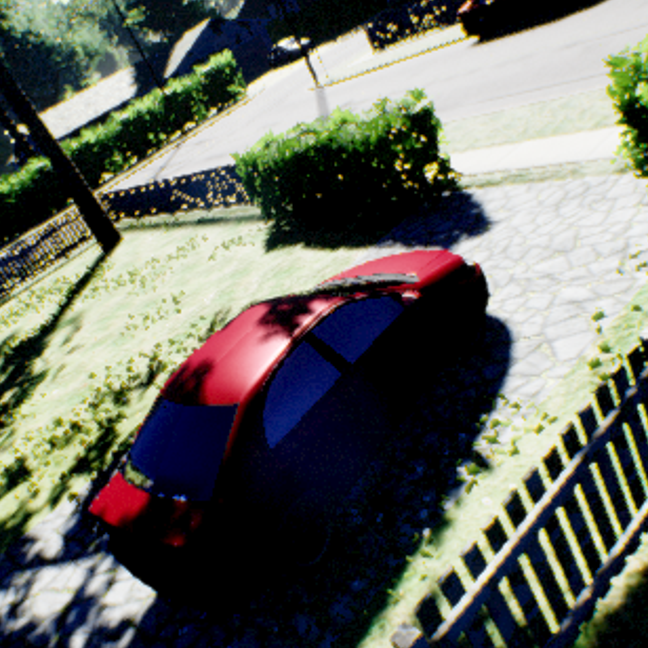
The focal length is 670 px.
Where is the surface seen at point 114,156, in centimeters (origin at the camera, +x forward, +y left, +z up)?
(4110, 1326, 1053)

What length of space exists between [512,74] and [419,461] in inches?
543

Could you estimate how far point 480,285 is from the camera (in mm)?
7620

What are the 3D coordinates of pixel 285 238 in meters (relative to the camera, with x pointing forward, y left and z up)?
(14.23, 0.88, 1.82)

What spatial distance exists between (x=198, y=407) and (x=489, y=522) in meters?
2.88

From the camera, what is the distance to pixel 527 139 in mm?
12375

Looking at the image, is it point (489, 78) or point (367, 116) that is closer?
point (367, 116)

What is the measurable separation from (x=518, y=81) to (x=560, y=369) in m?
11.9

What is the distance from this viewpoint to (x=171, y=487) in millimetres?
5505

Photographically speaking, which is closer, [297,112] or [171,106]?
[297,112]

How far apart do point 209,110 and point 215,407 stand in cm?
4276

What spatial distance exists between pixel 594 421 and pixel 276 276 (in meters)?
8.74

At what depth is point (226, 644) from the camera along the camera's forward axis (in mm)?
5508

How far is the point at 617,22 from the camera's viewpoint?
16983 mm

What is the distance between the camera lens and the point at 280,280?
12.2m

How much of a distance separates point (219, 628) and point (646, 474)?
3.56 meters

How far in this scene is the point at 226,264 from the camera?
1460 centimetres

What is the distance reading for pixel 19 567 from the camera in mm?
7832

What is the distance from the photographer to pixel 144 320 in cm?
1363

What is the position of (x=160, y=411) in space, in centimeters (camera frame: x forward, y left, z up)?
(617, 154, -81)

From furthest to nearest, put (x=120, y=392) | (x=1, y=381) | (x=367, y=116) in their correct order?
1. (x=1, y=381)
2. (x=367, y=116)
3. (x=120, y=392)

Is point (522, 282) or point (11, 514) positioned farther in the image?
point (11, 514)

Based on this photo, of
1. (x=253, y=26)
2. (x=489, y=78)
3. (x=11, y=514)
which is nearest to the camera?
(x=11, y=514)
